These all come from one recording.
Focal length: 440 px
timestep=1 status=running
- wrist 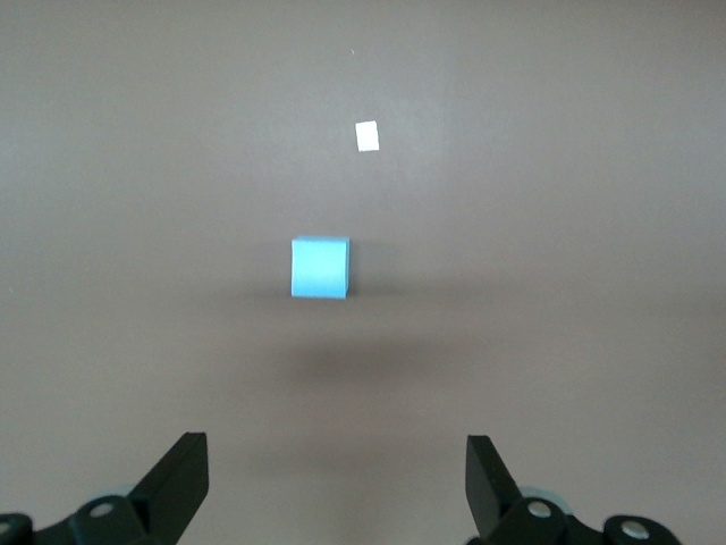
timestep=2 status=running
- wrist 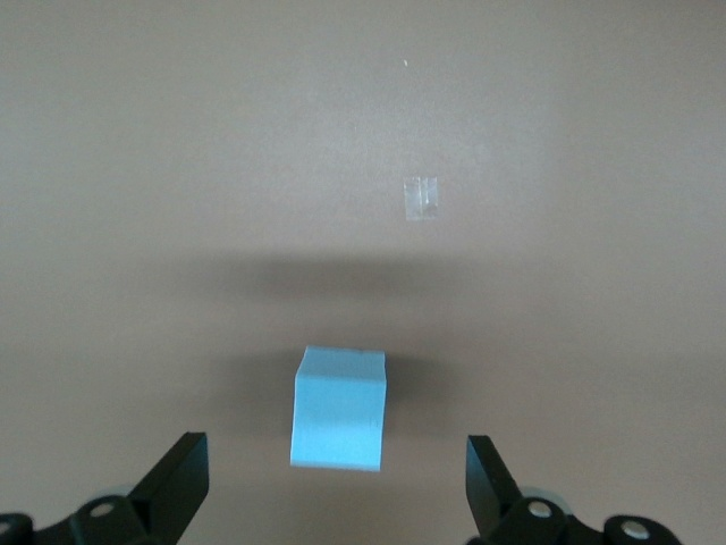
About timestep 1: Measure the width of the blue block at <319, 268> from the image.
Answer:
Something like 6.1 centimetres.
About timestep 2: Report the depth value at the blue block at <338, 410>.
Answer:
Depth: 27.4 centimetres.
